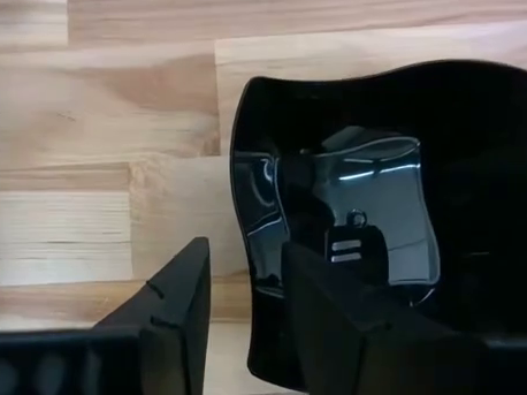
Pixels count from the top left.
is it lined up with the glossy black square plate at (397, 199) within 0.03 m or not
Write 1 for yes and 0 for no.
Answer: 0
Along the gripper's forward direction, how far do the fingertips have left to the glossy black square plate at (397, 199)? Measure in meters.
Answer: 0.017
